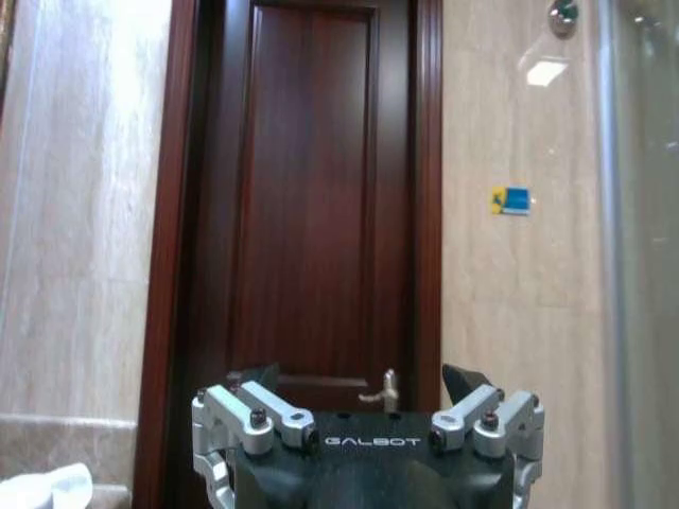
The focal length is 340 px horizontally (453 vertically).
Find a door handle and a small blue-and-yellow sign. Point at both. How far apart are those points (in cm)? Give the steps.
Door handle: at (387, 395), depth: about 98.8 cm
Small blue-and-yellow sign: at (510, 200), depth: about 100.4 cm
Difference across the image: about 55.6 cm
Depth difference = 100.4 - 98.8 = 1.6 cm
Distance = sqrt(difference across the image^2 + depth difference^2) = sqrt(55.6^2 + 1.6^2) = 55.6 cm
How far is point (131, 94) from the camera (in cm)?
97.5
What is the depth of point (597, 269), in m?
0.991
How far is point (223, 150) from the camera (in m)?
1.068
